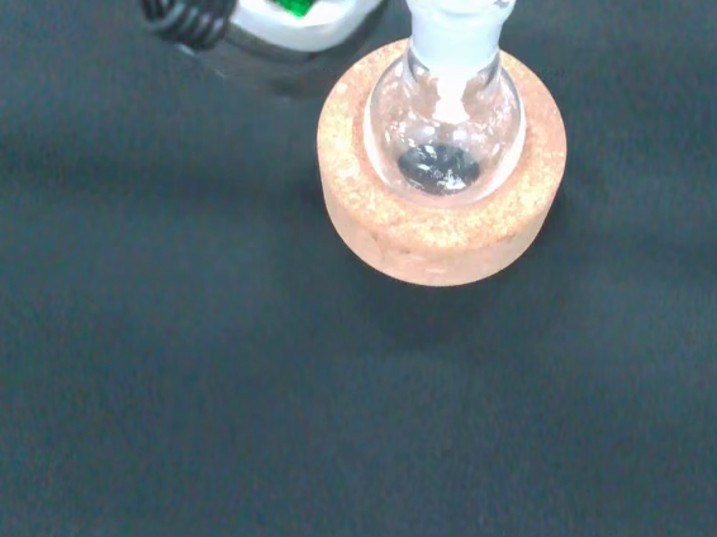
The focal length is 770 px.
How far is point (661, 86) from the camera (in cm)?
28.5
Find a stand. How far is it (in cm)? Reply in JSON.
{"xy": [437, 223], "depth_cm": 22.8}
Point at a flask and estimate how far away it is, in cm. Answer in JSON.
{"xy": [444, 133], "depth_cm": 22.3}
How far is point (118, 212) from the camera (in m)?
0.256
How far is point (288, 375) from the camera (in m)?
0.237
